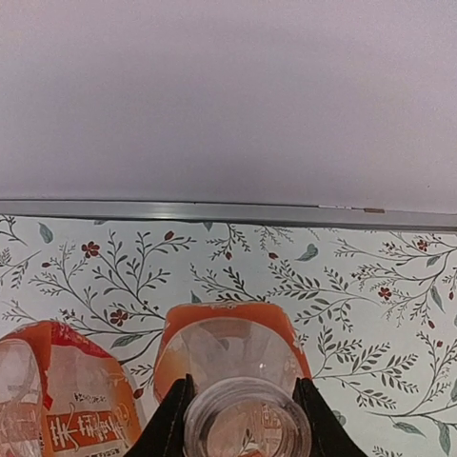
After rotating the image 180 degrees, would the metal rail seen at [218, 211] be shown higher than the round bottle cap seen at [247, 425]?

no

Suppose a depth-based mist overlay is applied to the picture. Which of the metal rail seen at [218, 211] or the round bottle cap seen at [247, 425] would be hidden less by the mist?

the round bottle cap

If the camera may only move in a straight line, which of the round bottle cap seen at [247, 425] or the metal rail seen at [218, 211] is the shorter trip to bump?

the round bottle cap

